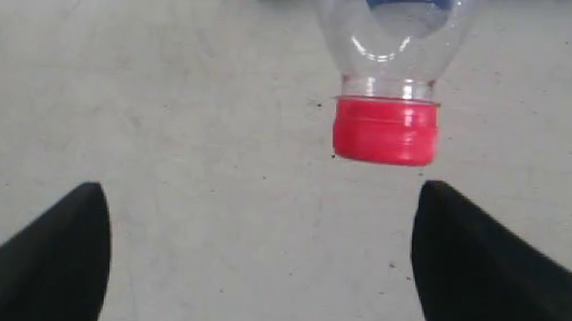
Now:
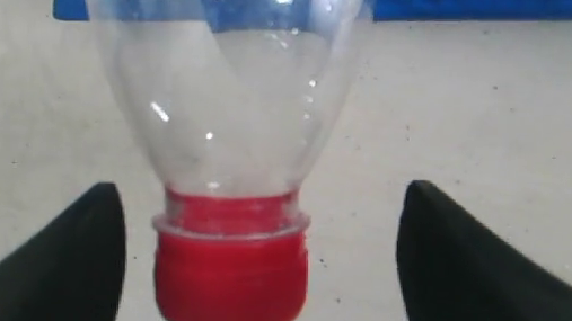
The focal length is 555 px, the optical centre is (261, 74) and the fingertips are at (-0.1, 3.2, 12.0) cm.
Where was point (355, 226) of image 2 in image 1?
[451, 147]
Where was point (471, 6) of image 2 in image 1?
out of view
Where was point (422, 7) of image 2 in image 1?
out of view
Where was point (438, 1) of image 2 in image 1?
out of view
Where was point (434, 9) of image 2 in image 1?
out of view
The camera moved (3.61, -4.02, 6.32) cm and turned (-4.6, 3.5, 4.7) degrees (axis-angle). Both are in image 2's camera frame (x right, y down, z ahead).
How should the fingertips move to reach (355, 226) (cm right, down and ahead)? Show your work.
In image 1: (451, 147)
Lens distortion: small
Corrected for the turn = (451, 147) rotated by (4.6, -3.5, -4.7) degrees = (416, 87)
Disparity in y = 87 − 226 = -139 px
Pixels from centre = 87 − 74 = 13 px
Depth = (focal length × move down − pixels from centre × move ahead) ÷ disparity = (555 × (-4.02) − 13 × 6.32) ÷ (-139) = (-2231.1 − 82.16) ÷ (-139) = -2313.26 ÷ (-139) = 16.6 cm
Right of the camera = (x − centre x) × depth ÷ focal length = (355 − 261) × 16.6 ÷ 555 = 2.8 cm
Down from the camera = (y − centre y) × depth ÷ focal length = (226 − 74) × 16.6 ÷ 555 = 4.5 cm
From the fingertips = (right, down, depth) − fingertips = (2.8, 4.5, 16.6) − (-0.1, 3.2, 12.0) = (2.9, 1.3, 4.6) cm
Between the fingers? no
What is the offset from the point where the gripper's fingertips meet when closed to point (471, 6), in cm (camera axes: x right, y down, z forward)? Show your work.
In image 1: out of view, so can't triangulate
Depth ≈ 12.9 cm
Right of the camera = (x − centre x) × depth ÷ focal length = (471 − 261) × 12.9 ÷ 555 = 4.9 cm
Down from the camera = (y − centre y) × depth ÷ focal length = (6 − 74) × 12.9 ÷ 555 = -1.6 cm
From the fingertips = (right, down, depth) − fingertips = (4.9, -1.6, 12.9) − (-0.1, 3.2, 12.0) = (5.0, -4.8, 0.9) cm
Between the fingers? no
